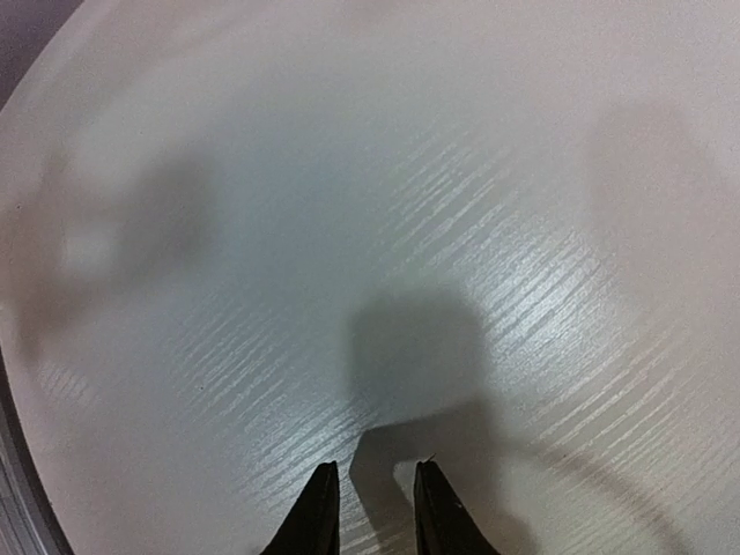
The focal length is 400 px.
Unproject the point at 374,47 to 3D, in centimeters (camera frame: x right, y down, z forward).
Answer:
(0.1, -8.0, 12.3)

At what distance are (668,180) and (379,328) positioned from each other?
9.6 centimetres

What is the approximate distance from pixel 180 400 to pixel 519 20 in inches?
6.98

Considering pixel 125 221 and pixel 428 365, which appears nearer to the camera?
pixel 428 365

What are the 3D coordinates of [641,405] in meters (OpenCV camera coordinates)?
(0.072, 0.034, 0.084)

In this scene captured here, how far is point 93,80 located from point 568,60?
250 mm

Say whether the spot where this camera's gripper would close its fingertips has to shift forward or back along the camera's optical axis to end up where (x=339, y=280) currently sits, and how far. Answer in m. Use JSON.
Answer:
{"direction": "forward", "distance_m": 0.020}

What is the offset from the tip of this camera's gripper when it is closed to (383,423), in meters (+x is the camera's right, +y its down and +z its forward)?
(0.002, -0.012, 0.010)

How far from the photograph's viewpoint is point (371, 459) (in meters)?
0.102

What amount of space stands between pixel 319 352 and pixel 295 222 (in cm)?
4.0

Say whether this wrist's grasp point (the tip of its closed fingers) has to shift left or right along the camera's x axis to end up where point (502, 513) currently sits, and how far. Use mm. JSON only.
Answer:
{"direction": "right", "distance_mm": 34}

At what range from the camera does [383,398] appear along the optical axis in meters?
0.104

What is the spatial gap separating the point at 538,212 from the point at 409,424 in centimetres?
6.7

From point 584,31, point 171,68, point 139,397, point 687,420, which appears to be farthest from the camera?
point 171,68

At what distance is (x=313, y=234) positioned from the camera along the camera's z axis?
0.117 meters

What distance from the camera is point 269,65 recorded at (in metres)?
0.135

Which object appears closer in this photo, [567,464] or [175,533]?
[567,464]

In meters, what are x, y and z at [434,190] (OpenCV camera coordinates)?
(0.018, -0.024, 0.109)

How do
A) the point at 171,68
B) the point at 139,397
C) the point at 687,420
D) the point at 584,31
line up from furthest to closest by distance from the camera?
1. the point at 171,68
2. the point at 139,397
3. the point at 584,31
4. the point at 687,420

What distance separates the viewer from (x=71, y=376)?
14.3 cm

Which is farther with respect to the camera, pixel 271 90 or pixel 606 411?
pixel 271 90

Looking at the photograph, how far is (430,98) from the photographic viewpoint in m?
0.114

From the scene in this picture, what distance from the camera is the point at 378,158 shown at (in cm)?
11.5

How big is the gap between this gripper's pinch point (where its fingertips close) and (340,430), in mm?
18

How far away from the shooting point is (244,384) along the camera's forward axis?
116 millimetres

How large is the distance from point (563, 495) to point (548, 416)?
0.024 m

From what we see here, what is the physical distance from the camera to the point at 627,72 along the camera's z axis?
97 mm
